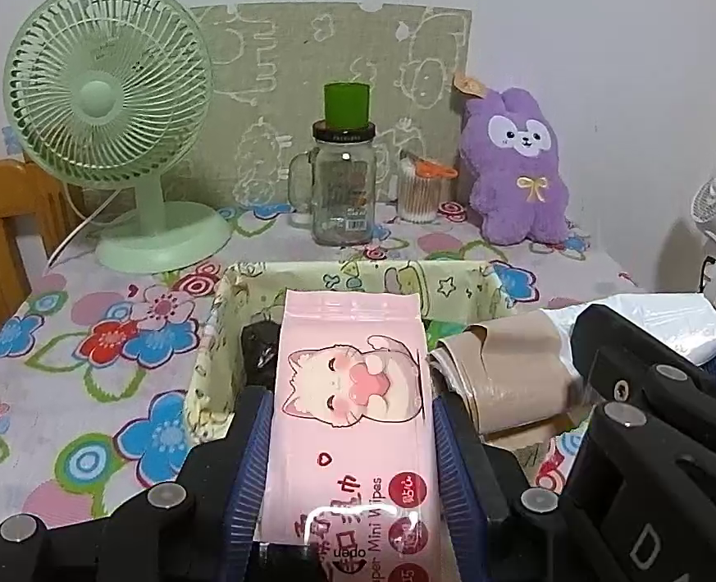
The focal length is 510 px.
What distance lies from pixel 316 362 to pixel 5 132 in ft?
2.422

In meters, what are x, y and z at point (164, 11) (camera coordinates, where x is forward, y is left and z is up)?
(0.385, 0.176, 0.252)

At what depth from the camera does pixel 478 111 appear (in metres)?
0.637

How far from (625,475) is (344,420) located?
0.072m

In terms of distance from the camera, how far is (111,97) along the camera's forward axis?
39.8 centimetres

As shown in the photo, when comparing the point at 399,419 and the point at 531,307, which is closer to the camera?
the point at 399,419

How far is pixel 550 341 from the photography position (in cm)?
13.0

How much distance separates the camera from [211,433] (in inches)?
9.04

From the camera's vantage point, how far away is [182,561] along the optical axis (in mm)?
66

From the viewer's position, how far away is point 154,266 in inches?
21.57

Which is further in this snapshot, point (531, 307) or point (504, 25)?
point (504, 25)

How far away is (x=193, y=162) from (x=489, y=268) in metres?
0.483

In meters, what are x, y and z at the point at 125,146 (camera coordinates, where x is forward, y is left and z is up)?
(0.435, 0.224, 0.137)

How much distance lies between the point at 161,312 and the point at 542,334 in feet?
1.408

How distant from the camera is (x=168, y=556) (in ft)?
0.216

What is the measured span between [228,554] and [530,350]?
91mm

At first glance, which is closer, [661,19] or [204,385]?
[204,385]

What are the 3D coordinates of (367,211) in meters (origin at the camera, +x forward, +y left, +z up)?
(0.588, -0.011, 0.093)

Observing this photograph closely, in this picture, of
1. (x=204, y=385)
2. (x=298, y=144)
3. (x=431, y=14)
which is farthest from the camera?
(x=298, y=144)

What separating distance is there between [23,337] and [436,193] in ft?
1.735

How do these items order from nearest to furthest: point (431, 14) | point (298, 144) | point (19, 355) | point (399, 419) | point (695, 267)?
1. point (399, 419)
2. point (19, 355)
3. point (431, 14)
4. point (298, 144)
5. point (695, 267)

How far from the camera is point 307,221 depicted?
67.5cm

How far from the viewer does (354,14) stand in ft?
1.963
